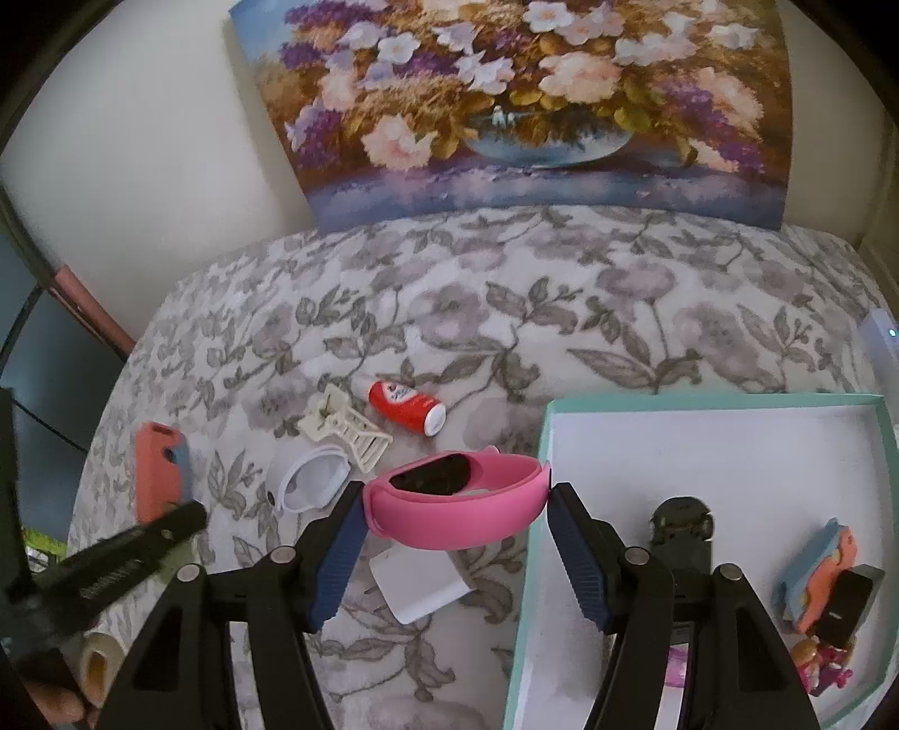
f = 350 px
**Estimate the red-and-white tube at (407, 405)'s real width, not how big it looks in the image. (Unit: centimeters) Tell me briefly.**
2.5 centimetres or so.

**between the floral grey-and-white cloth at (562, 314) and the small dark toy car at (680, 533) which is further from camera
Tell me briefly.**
Probably the floral grey-and-white cloth.

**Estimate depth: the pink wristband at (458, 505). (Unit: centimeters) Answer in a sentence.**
I'd estimate 9.4 centimetres.

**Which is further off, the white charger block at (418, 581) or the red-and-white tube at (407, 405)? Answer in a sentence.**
The red-and-white tube lies farther out.

